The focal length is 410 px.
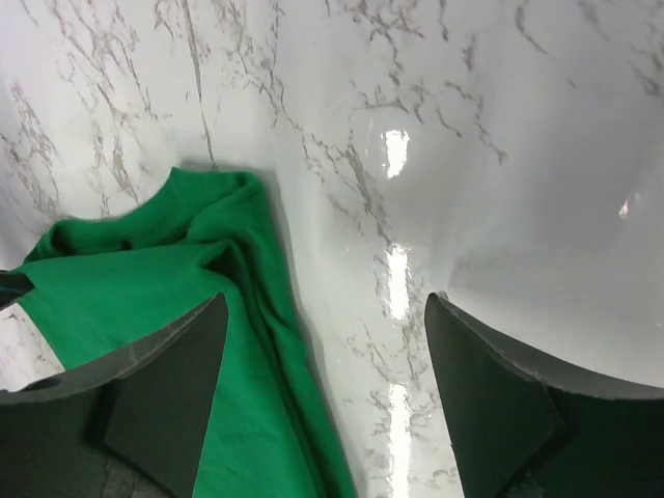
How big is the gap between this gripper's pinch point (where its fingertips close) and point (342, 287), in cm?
3.7

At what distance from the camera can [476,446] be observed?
0.10 m

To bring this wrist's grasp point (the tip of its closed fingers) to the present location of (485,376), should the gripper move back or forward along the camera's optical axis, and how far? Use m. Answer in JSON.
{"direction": "back", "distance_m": 0.056}

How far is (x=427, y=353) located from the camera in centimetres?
17.6

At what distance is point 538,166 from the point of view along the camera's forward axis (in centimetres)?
12.9

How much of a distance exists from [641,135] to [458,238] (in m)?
0.06

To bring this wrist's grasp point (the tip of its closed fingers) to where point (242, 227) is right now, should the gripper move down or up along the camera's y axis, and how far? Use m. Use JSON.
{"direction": "up", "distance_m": 0.031}

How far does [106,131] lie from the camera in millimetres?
222

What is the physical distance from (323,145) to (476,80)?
0.06 metres

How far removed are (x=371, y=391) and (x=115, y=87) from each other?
0.20 meters

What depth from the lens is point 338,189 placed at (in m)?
0.17

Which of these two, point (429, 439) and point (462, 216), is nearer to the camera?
point (462, 216)

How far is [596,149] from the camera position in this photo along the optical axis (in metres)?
0.12

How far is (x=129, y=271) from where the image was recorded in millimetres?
203

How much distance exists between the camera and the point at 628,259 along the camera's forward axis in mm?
126

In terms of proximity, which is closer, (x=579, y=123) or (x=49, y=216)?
(x=579, y=123)

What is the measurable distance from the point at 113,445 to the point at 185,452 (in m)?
0.04

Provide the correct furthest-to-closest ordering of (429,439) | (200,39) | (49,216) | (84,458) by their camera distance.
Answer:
(49,216), (429,439), (200,39), (84,458)

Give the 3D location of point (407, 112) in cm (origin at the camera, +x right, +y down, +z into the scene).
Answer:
(2.7, -4.8, 14.2)

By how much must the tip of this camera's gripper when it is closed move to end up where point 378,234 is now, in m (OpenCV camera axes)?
(0.022, -0.027, 0.017)

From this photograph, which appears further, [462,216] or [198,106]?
[198,106]

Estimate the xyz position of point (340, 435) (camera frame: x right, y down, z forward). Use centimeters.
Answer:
(0.6, 10.2, 22.4)

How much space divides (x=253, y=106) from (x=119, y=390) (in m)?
0.13

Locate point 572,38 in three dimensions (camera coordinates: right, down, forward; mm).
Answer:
(68, -59, 113)

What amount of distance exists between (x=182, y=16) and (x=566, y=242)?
17.5cm

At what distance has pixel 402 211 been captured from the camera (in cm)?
15.7

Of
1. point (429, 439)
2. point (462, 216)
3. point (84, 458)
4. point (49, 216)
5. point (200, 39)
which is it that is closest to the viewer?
point (84, 458)
